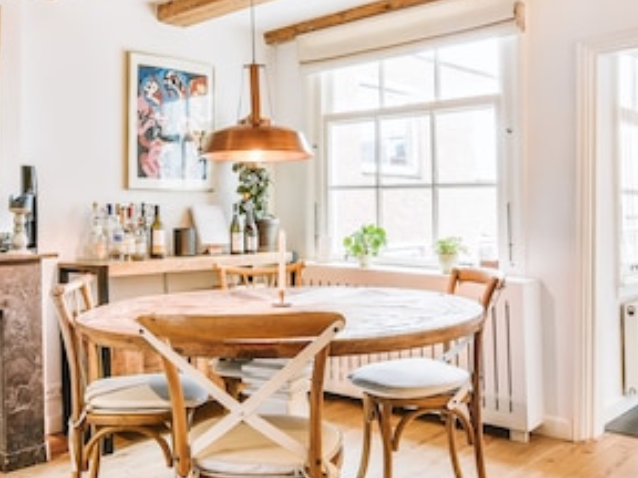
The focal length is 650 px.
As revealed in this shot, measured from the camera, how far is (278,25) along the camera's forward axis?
4.61m

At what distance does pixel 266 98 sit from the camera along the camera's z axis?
473 cm

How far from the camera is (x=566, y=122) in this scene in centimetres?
355

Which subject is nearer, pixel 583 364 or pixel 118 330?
pixel 118 330

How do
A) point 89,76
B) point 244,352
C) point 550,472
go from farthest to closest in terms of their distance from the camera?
point 89,76
point 550,472
point 244,352

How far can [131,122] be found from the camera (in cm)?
383

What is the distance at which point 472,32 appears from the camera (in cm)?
373

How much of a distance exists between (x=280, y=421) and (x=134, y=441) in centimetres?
176

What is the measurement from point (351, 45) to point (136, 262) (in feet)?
6.57

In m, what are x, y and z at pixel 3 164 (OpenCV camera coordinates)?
(-1.58, -0.37, 3.14)

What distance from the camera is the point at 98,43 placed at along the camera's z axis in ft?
12.1

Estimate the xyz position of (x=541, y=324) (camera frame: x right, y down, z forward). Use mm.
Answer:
(1176, 457, 3626)

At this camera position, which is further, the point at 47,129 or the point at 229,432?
the point at 47,129

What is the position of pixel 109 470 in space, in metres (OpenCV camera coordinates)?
(-1.00, 1.10, 3.03)

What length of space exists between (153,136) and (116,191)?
0.44 metres

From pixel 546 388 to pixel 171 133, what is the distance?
263 cm

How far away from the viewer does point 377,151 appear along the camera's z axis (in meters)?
4.43

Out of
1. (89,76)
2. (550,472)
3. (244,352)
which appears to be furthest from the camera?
(89,76)

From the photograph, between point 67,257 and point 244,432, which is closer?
point 244,432

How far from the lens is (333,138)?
4622 mm

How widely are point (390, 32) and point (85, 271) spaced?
2.34 metres

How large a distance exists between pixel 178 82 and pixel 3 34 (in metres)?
1.20

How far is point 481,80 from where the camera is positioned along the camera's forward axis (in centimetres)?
398
